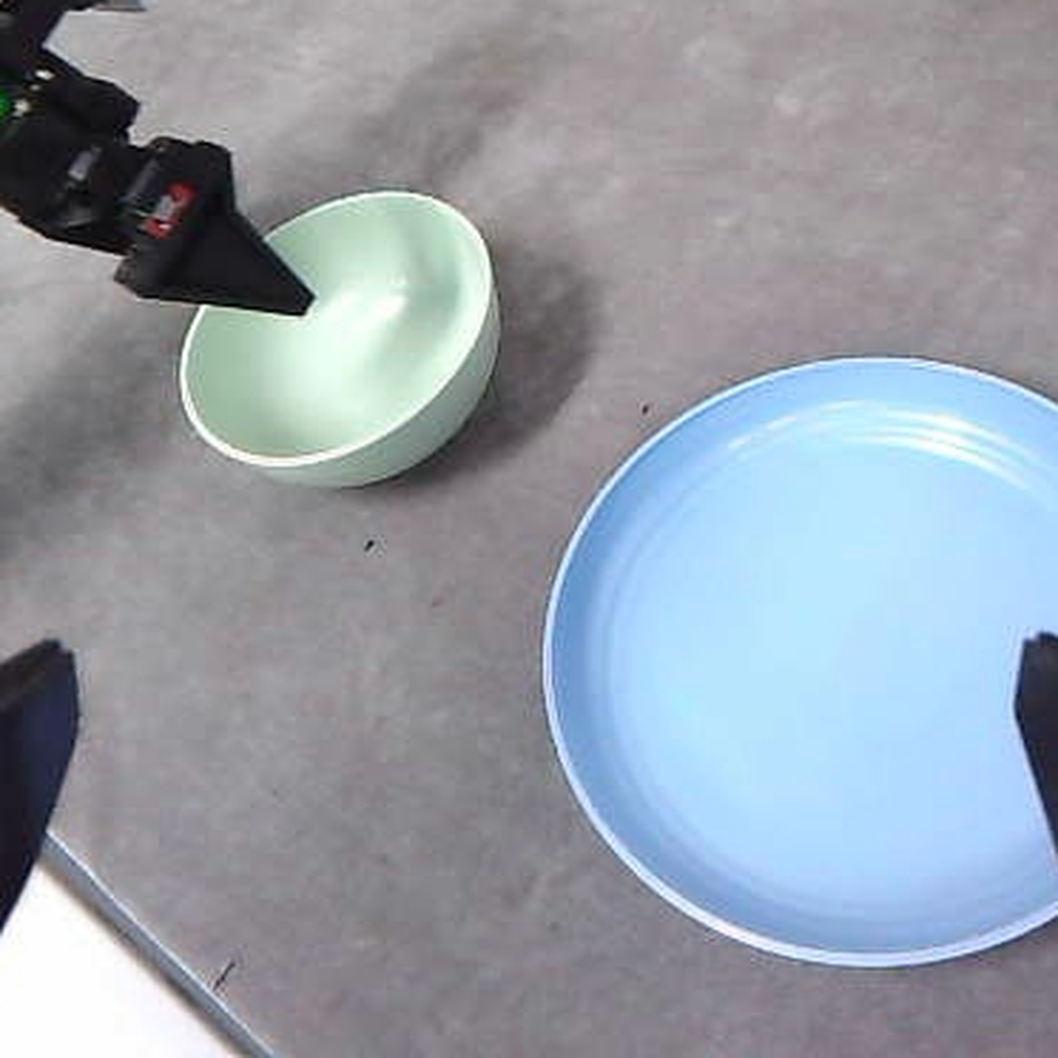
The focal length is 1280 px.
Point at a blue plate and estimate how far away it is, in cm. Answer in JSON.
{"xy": [803, 587], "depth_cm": 42.9}
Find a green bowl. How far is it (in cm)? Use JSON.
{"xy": [337, 396], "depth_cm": 55.5}
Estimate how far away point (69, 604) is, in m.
0.54
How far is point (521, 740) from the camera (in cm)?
43.6
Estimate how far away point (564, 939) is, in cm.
39.5
